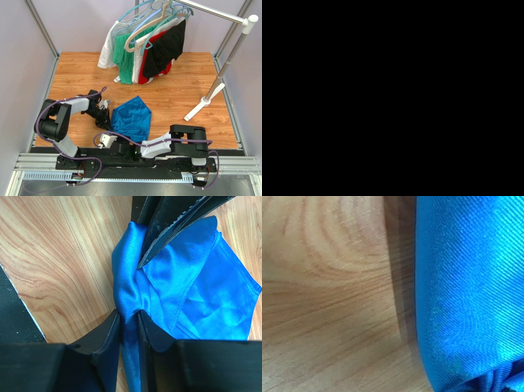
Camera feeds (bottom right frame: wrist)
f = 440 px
Between the point at (x=326, y=348) and the point at (x=476, y=376), which is nearer the lens? Answer: the point at (x=326, y=348)
how far the point at (x=476, y=376) from the point at (x=281, y=315)
A rough figure will do. Don't use digits. Answer: six centimetres
How much farther off is the point at (x=434, y=360) than the point at (x=481, y=214)? A rough figure will do. Don't use digits. Answer: three centimetres
camera to the point at (x=267, y=259) distance pls
A rough figure will do. Don't use digits. Answer: eight centimetres
Distance of the point at (x=281, y=315) from the lens? A rough figure will do. Don't use digits. Answer: nine centimetres
